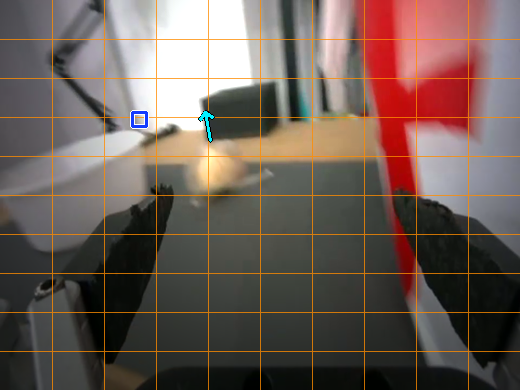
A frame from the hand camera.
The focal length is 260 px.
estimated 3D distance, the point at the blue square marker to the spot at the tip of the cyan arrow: 0.446 meters
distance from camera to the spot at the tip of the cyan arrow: 0.780 meters
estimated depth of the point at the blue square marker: 1.073 meters
